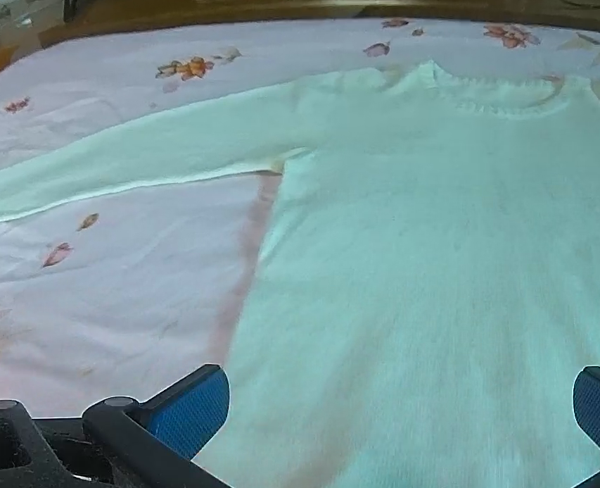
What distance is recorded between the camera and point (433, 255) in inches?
13.73

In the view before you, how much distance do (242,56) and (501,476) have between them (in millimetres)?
534

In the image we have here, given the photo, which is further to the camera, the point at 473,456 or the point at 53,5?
the point at 53,5

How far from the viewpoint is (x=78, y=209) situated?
447mm

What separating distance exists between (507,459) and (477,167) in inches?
9.58

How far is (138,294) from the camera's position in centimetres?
36.7

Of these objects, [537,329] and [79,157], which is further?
[79,157]

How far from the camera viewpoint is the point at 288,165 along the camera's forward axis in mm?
440

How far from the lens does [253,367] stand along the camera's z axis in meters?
0.309

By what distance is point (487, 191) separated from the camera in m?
0.386

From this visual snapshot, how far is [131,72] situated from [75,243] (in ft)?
0.978

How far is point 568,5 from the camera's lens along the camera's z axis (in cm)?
83.3

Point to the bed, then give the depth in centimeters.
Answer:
(51, 292), 38.0 centimeters

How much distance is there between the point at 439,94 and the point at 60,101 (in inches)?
18.09

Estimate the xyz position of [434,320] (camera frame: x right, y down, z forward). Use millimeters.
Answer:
(81, 47, 311)

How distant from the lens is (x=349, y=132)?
462 mm

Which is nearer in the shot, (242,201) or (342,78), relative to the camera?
(242,201)

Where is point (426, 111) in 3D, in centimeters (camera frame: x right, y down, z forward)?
(11.5, -12.4, 47.1)

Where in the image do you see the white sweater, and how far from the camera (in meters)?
(494, 263), 0.335 meters
